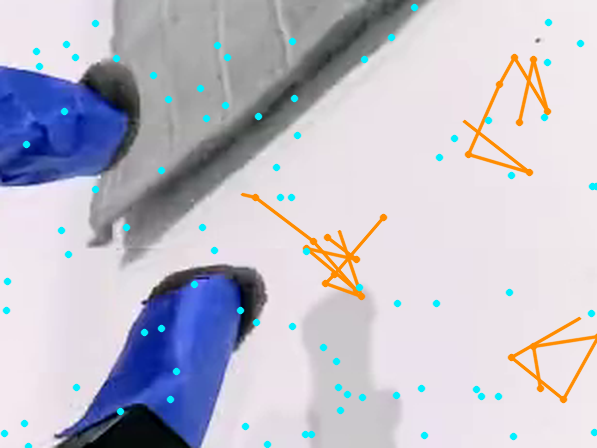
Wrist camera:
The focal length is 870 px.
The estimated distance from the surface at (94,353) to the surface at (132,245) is 3.3 centimetres.
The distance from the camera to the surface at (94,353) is 25.2 centimetres.
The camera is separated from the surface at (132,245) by 25.6 centimetres.
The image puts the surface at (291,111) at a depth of 21.8 centimetres.
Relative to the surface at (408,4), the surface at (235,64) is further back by 3.9 centimetres.
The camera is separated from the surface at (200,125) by 23.8 centimetres.
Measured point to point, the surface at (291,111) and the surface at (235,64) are 2.8 centimetres apart.
